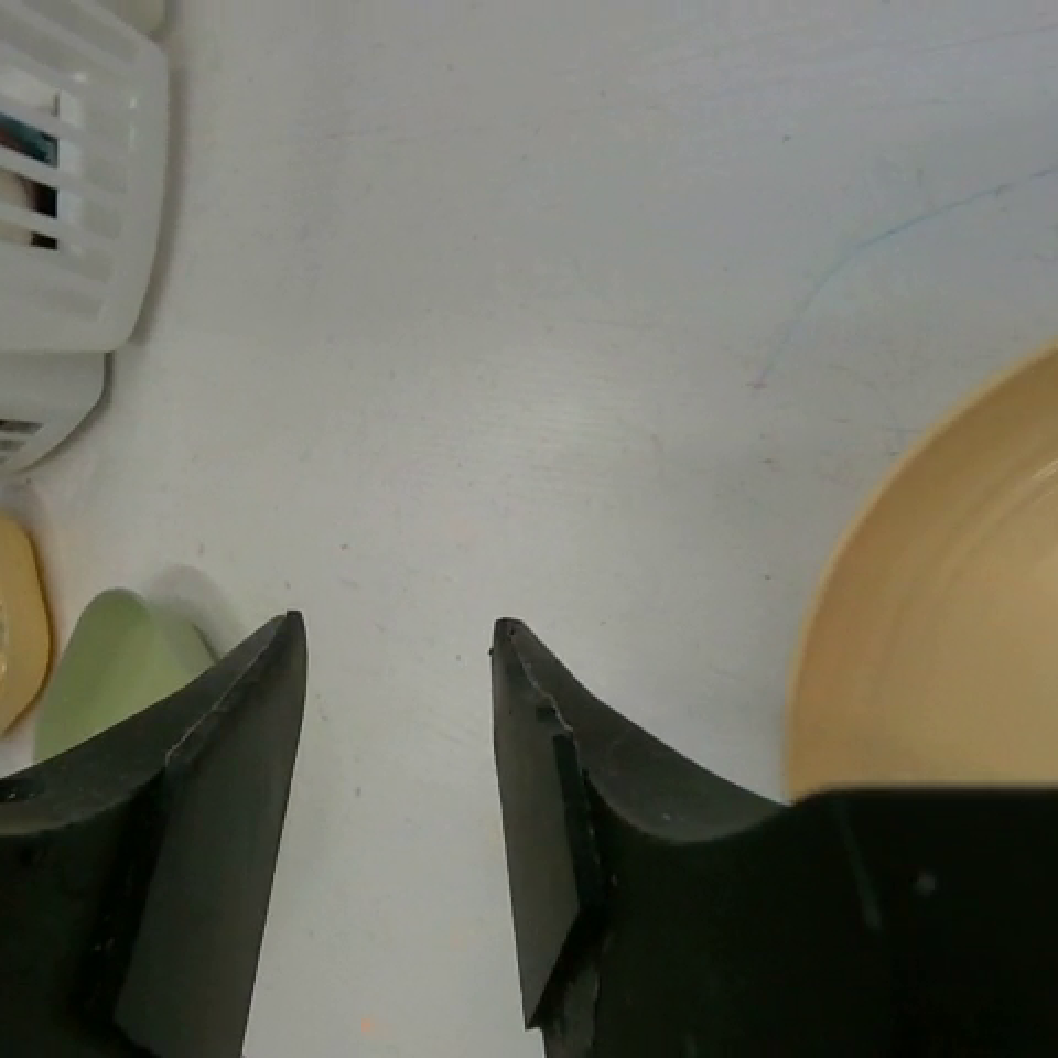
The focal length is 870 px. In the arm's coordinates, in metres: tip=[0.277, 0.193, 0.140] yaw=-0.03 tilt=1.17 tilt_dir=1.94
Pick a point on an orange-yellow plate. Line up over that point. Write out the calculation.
Orange-yellow plate: at (968, 655)
Spot straight below the gripper: (707, 646)
Gap right in the image: about 0.065 m
Gap up in the image: about -0.002 m
Image right, in the arm's axes = (cos(yaw), sin(yaw)) = (cos(-0.03), sin(-0.03)) = (1.000, -0.030)
Image up, in the arm's axes = (-sin(yaw), cos(yaw)) = (0.030, 1.000)
Move = gap right * image right + gap up * image up = 0.065 * (1.000, -0.030) + (-0.002) * (0.030, 1.000) = (0.065, -0.004) m
New position = tip + move = (0.277, 0.193) + (0.065, -0.004) = (0.342, 0.189) m
Length of the move = sqrt(0.065^2 + (-0.004)^2) = 0.065 m
Lined up before the move (within 0.02 m)? 0.065 >= 0.02, so no
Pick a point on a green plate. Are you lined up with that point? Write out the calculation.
Green plate: at (135, 651)
Spot straight below the gripper: (707, 646)
Gap right in the image: about -0.285 m
Gap up in the image: about -0.004 m
Image right, in the arm's axes = (cos(yaw), sin(yaw)) = (cos(-0.03), sin(-0.03)) = (1.000, -0.030)
Image up, in the arm's axes = (-sin(yaw), cos(yaw)) = (0.030, 1.000)
Move = gap right * image right + gap up * image up = -0.285 * (1.000, -0.030) + (-0.004) * (0.030, 1.000) = (-0.285, 0.005) m
New position = tip + move = (0.277, 0.193) + (-0.285, 0.005) = (-0.008, 0.198) m
Length of the move = sqrt((-0.285)^2 + 0.005^2) = 0.285 m
Lined up (within 0.02 m)? 0.285 >= 0.02, so no
